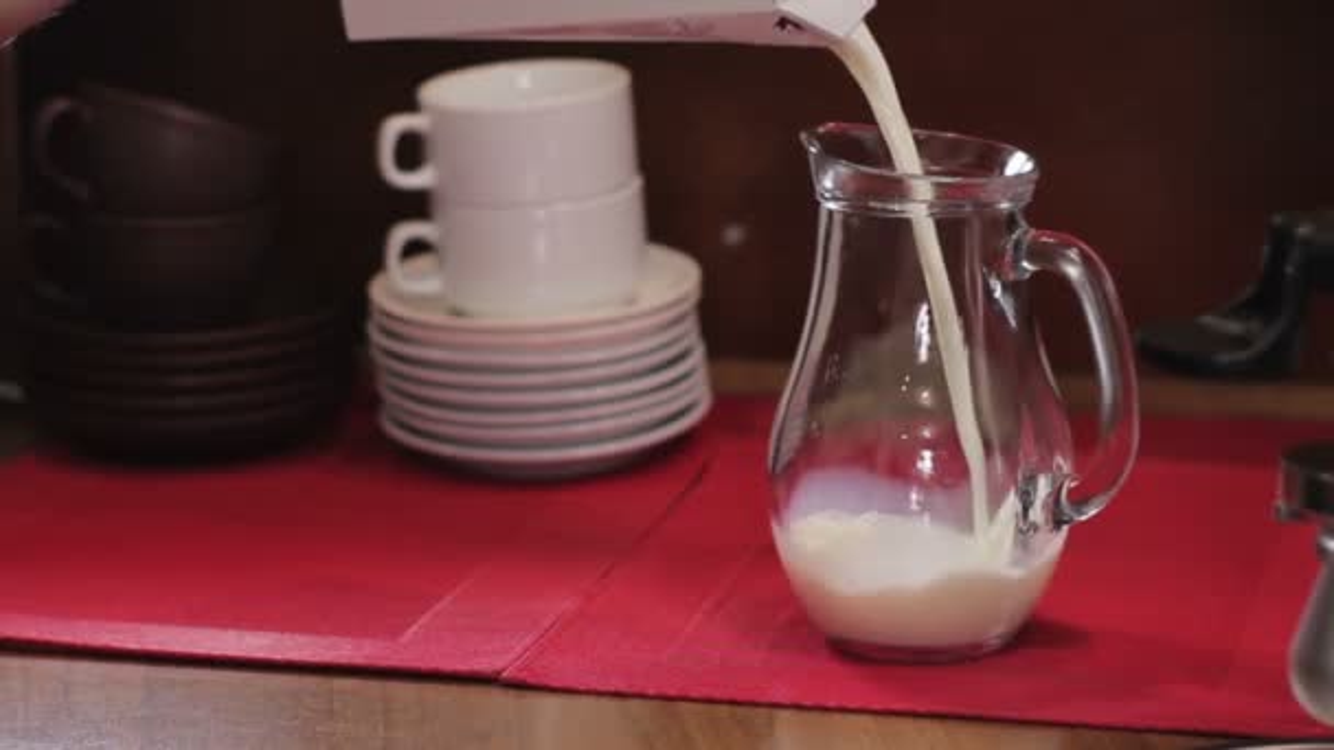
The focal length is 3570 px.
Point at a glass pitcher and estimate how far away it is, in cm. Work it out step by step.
Position in the image: (900, 415)
Endpoints: (926, 656), (944, 134)
Size in pixels = √((944 - 926)² + (656 - 134)²) = 522 px
Physical size ≈ 19.6 cm
Distance from the camera = focal length × physical size / size in pixels = 3570 × 19.6 / 522 = 134.0 cm
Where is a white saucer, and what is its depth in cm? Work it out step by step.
Position in the image: (648, 299)
Endpoints: (376, 308), (696, 290)
Size in pixels = √((696 - 376)² + (308 - 290)²) = 321 px
Physical size ≈ 14.3 cm
Distance from the camera = focal length × physical size / size in pixels = 3570 × 14.3 / 321 = 159.0 cm
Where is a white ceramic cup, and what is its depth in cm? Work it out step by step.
Position in the image: (527, 255)
Endpoints: (385, 266), (646, 246)
Size in pixels = √((646 - 385)² + (266 - 246)²) = 262 px
Physical size ≈ 11.5 cm
Distance from the camera = focal length × physical size / size in pixels = 3570 × 11.5 / 262 = 156.7 cm
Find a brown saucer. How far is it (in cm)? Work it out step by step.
Position in the image: (246, 332)
Endpoints: (27, 319), (352, 327)
Size in pixels = √((352 - 27)² + (327 - 319)²) = 325 px
Physical size ≈ 14.5 cm
Distance from the camera = focal length × physical size / size in pixels = 3570 × 14.5 / 325 = 159.3 cm
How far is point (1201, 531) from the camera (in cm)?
148.0
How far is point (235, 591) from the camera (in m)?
1.44
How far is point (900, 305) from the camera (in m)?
1.34
